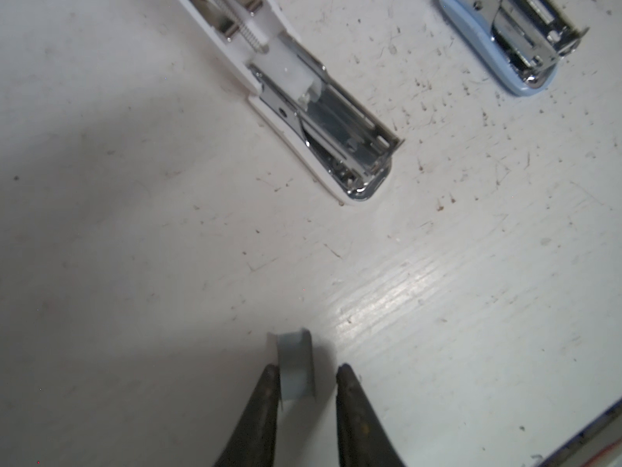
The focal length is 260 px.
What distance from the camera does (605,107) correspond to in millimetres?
124

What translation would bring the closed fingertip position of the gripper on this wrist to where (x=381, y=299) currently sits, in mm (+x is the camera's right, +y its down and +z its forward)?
(30, -24, 11)

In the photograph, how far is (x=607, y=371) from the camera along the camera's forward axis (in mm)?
123

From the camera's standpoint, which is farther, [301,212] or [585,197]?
[585,197]

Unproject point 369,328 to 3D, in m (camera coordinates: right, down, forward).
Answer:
(0.023, 0.035, 0.105)

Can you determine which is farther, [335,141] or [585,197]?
[585,197]

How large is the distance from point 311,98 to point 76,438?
0.131 meters

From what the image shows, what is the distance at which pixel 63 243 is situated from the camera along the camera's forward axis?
0.088 metres

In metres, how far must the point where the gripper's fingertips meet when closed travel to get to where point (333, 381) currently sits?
0.014

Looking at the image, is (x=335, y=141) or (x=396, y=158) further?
(x=396, y=158)

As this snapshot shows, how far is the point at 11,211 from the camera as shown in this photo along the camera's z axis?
85 mm

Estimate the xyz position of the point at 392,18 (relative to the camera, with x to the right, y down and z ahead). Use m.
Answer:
(0.033, -0.083, 0.107)

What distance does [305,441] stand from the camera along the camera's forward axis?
0.331ft

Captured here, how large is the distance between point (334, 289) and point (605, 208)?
0.133m

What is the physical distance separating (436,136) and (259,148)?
0.073 meters

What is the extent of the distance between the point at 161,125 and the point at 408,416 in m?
0.140

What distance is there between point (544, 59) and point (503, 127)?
25 millimetres

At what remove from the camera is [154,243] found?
92 mm

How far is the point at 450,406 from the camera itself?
0.110 metres

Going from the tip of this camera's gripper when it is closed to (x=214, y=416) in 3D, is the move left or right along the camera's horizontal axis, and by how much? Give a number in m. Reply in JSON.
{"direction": "left", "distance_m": 0.032}

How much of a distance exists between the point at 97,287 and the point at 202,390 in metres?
0.049

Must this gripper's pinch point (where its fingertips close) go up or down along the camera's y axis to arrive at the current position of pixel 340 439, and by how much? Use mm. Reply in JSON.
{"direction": "down", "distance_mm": 17}

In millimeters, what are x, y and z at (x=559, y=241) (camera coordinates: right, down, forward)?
(111, 3, 120)

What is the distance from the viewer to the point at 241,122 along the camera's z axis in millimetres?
97

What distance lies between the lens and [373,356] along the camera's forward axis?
0.345ft
